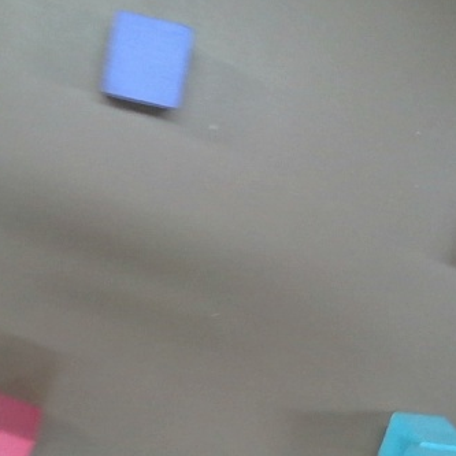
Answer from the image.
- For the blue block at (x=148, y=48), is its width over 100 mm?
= nope
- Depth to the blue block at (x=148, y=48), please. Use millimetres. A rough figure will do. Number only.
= 393
